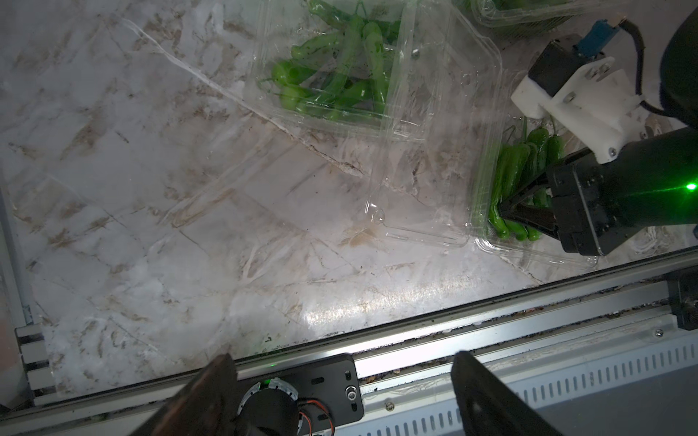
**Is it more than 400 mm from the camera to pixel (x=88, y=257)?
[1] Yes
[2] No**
2

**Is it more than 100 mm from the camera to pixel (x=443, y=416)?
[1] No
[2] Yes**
2

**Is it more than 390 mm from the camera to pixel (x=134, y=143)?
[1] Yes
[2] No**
2

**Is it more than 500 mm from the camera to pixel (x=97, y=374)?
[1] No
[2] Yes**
1

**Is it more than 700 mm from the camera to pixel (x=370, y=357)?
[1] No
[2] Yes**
1

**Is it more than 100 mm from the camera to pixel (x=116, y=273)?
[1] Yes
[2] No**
1

